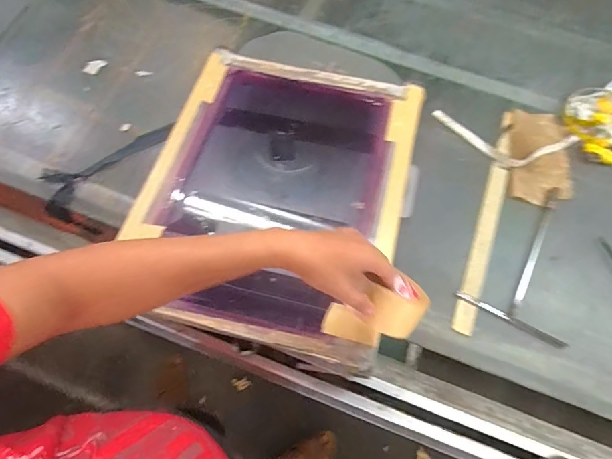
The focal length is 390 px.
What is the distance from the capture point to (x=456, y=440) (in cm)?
58.0

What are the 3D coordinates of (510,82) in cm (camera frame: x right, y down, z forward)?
(44.4, -31.8, 84.2)

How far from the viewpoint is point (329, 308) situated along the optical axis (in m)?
0.586

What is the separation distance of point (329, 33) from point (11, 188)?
0.702m

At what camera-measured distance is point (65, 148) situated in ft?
2.519

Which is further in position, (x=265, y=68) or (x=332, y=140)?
(x=265, y=68)

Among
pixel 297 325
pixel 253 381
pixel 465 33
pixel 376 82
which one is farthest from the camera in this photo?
pixel 253 381

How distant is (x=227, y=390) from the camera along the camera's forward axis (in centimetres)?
133.6

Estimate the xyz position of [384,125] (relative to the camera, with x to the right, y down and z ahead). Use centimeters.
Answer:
(14.8, -19.4, 73.1)

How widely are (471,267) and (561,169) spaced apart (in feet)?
0.912

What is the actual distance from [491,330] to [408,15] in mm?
703

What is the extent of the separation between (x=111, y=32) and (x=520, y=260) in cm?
96.6

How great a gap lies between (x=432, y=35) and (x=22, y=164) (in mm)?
886

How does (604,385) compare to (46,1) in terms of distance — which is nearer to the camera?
(604,385)

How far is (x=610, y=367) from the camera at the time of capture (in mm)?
635

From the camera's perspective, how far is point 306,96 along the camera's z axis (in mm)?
761

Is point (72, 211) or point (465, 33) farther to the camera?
point (465, 33)

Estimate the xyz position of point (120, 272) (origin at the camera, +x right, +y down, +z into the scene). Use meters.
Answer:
(-0.176, 0.041, 0.380)

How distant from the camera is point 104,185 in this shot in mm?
741

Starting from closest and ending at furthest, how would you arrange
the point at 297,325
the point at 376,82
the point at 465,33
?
1. the point at 297,325
2. the point at 376,82
3. the point at 465,33

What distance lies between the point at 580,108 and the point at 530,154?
0.152m

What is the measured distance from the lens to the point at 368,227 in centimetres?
65.7

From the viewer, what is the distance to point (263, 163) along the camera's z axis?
27.96 inches
